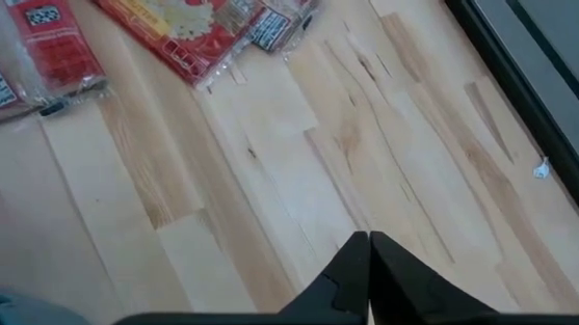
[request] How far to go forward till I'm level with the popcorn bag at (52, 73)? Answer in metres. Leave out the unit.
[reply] 0.202
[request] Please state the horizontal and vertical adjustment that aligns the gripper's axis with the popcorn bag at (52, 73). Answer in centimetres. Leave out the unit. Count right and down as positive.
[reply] -25.2, -4.7
